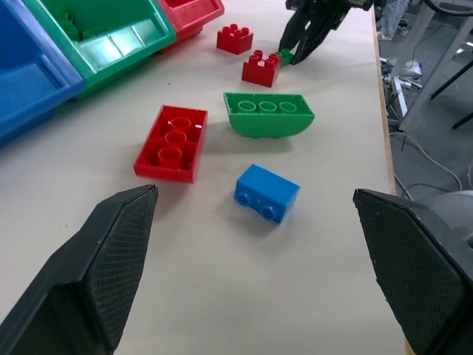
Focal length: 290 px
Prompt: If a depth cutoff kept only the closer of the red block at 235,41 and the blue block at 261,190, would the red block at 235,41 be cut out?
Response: yes

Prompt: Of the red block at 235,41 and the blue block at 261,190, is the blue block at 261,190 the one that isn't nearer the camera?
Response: no

